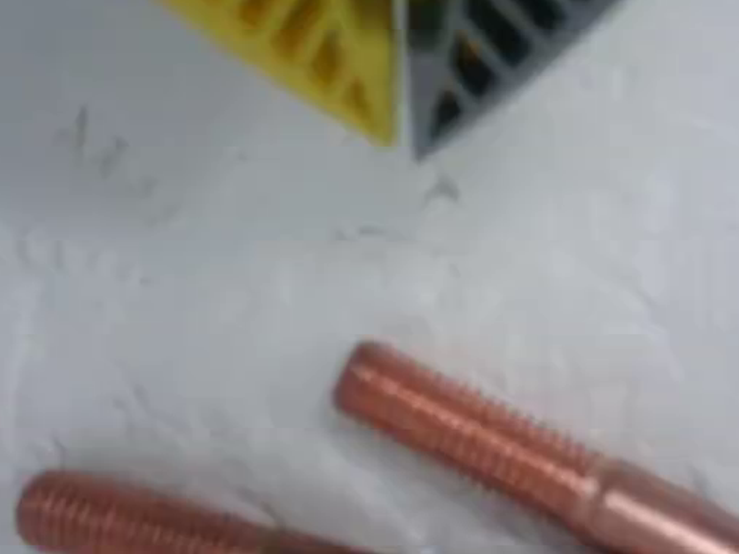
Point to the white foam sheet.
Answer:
(691, 257)

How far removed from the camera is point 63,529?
5.12 inches

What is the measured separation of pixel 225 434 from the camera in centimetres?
14.1

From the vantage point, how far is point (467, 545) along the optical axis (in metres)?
0.136

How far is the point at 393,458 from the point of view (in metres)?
0.140

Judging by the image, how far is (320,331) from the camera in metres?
0.143

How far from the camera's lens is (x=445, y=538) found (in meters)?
0.137

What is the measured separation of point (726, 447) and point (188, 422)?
0.366ft

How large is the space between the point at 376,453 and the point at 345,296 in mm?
34

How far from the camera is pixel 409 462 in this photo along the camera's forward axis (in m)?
0.139

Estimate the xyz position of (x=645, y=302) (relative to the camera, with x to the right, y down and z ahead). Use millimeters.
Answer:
(59, 5, 141)

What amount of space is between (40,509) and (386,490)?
0.222 feet

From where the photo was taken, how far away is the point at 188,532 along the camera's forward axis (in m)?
0.129

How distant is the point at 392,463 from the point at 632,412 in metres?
0.051

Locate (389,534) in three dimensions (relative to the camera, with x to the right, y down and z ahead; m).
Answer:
(0.004, 0.053, 0.137)
